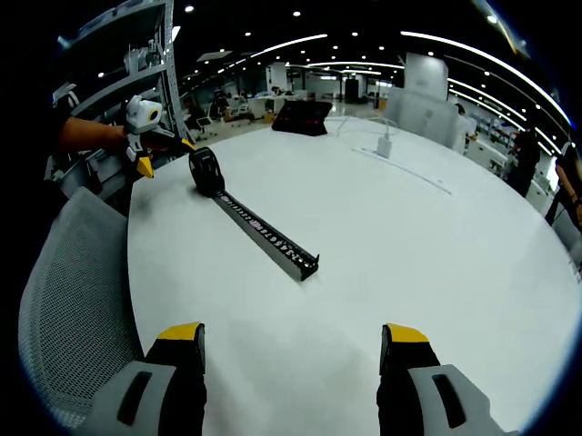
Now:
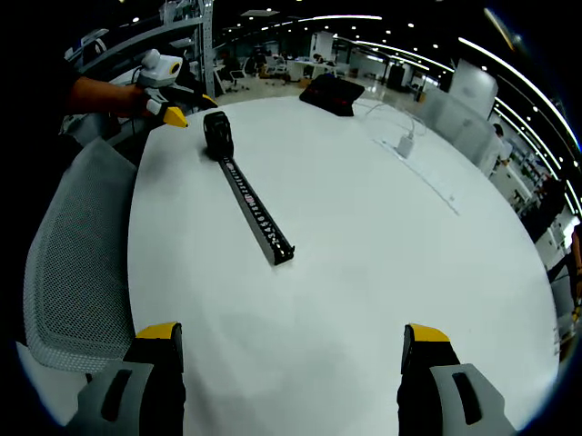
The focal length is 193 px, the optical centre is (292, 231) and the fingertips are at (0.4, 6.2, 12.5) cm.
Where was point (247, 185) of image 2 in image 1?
[249, 212]
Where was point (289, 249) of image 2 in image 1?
[313, 260]
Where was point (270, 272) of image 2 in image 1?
[297, 288]
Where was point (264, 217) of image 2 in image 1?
[276, 237]
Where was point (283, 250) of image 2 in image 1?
[306, 263]
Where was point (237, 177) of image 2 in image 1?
[236, 207]
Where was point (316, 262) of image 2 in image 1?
[342, 269]
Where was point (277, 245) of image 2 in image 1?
[299, 260]
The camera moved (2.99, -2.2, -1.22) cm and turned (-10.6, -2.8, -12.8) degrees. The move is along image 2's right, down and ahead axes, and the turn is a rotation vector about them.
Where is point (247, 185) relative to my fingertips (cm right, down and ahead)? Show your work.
Match in image 1: (249, 212)
Lens distortion: small
Without the rotation = (249, 212) rotated by (10.6, 2.8, 12.8) degrees = (267, 167)
Shift in x = 267 - 247 = 20 px
Pixels from centre = 267 - 292 = -25 px
Depth = (focal length * move right - pixels from centre * move ahead) / shift = (193 * 2.99 - (-25) * (-1.22)) / 20 = (577.07 - 30.5) / 20 = 546.57 / 20 = 27.3 cm
Right of the camera ≈ -6.7 cm
Down from the camera ≈ -6.8 cm
Offset = (right, down, depth) - fingertips = (-6.7, -6.8, 27.3) - (0.4, 6.2, 12.5) = (-7.1, -13.0, 14.8) cm
Between the fingers? no
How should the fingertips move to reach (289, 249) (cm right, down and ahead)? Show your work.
Match in image 1: (313, 260)
Lens distortion: small
Without the rotation = (313, 260) rotated by (10.6, 2.8, 12.8) degrees = (319, 229)
Shift in x = 319 - 289 = 30 px
Pixels from centre = 319 - 292 = 27 px
Depth = (focal length * move right - pixels from centre * move ahead) / shift = (193 * 2.99 - 27 * (-1.22)) / 30 = (577.07 - (-32.94)) / 30 = 610.01 / 30 = 20.3 cm
Right of the camera = (x - centre x) * depth / focal length = (289 - 292) * 20.3 / 193 = -0.3 cm
Down from the camera = (y - centre y) * depth / focal length = (249 - 231) * 20.3 / 193 = 1.9 cm
Offset = (right, down, depth) - fingertips = (-0.3, 1.9, 20.3) - (0.4, 6.2, 12.5) = (-0.7, -4.3, 7.8) cm
Between the fingers? no
